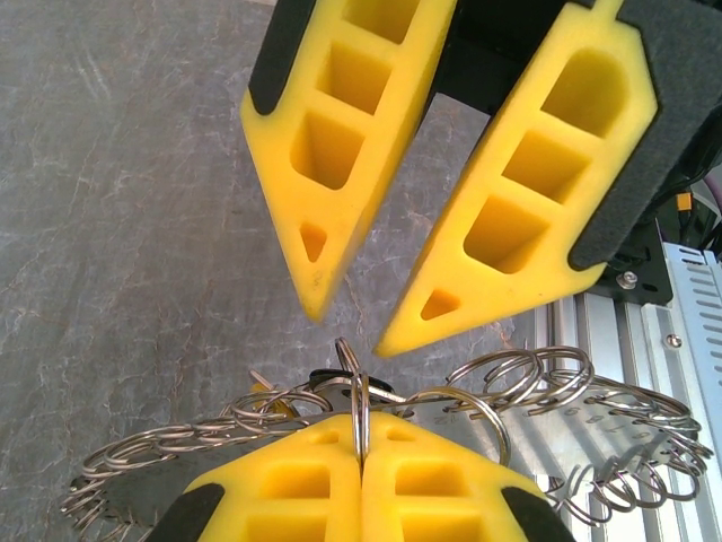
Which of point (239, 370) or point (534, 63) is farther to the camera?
point (239, 370)

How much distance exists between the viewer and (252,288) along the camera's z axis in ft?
1.011

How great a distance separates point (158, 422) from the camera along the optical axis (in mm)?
249

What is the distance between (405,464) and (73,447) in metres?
0.240

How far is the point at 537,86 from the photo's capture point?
0.067m

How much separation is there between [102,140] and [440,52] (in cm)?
40.0

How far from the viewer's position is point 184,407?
0.839ft

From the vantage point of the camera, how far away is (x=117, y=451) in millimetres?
127

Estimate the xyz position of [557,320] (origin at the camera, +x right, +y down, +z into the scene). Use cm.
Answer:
(14.3, 3.4, 31.3)

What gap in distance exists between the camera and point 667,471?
254mm

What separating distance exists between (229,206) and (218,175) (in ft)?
0.127

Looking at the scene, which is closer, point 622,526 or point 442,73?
point 442,73

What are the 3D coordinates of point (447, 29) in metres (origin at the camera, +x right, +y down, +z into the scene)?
(0.016, -0.042, 0.077)

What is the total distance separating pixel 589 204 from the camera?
0.068 metres

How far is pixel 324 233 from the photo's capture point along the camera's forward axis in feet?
0.244

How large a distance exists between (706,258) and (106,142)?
0.517 m

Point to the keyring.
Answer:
(530, 378)
